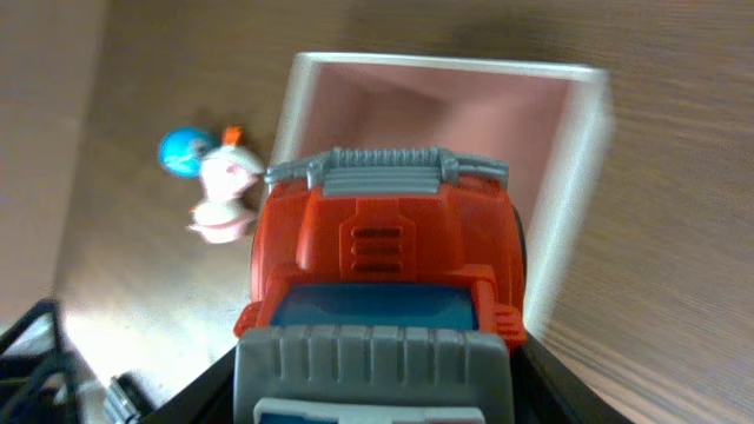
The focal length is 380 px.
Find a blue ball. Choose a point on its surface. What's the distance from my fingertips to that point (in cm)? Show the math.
Where the fingertips would meet: at (372, 351), depth ≈ 9.5 cm
Blue ball: at (186, 143), depth ≈ 44.6 cm
Ahead = object depth − fingertip depth = 44.6 − 9.5 = 35.1 cm
Right of the fingertips ≈ -21.9 cm
Down from the fingertips ≈ -11.4 cm
Total distance = √(ahead² + right² + down²) = √(35.1² + (-21.9)² + (-11.4)²) = 42.9 cm
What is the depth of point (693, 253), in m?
0.220
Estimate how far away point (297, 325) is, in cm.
6.3
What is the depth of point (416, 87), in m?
0.295
